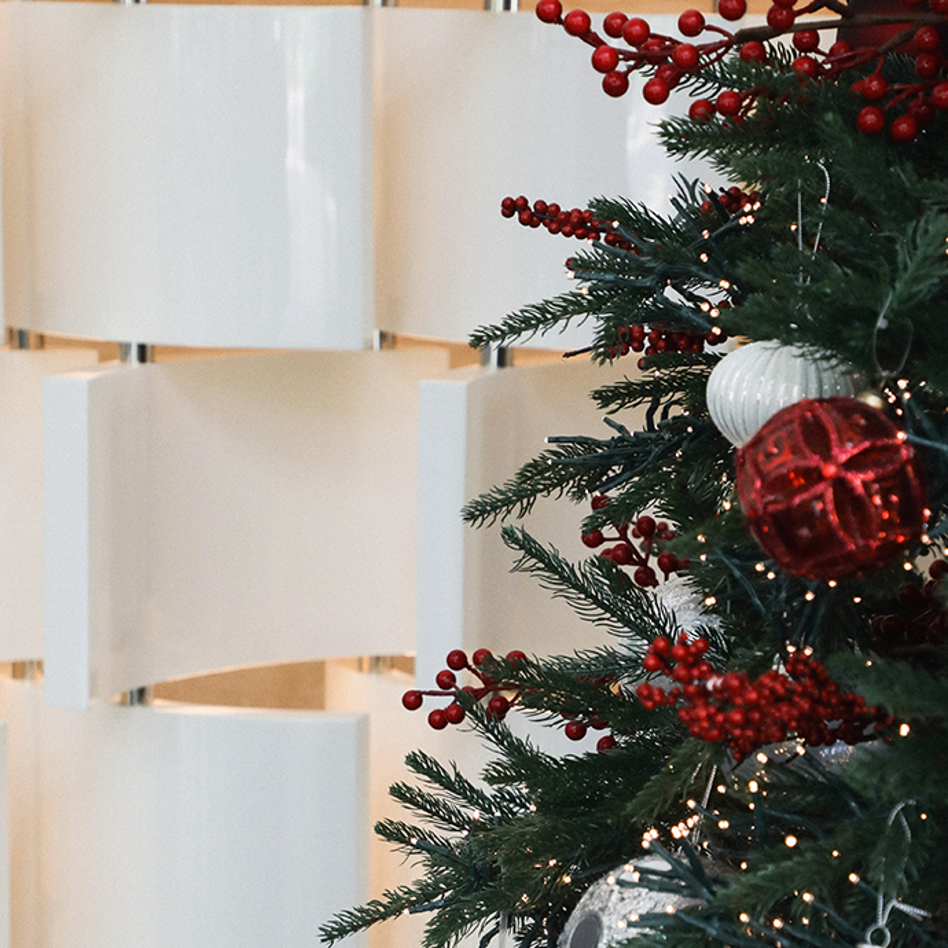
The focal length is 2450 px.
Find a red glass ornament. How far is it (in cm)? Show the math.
Location: (831, 488)
Endpoints: (738, 451), (923, 524)
Size in pixels = √((923 − 738)² + (524 − 451)²) = 199 px
Physical size ≈ 8.1 cm
Distance from the camera = focal length × physical size / size in pixels = 2450 × 8.1 / 199 = 99.7 cm
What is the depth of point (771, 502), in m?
1.005
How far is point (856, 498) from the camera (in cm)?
99.4
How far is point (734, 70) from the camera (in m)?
1.183
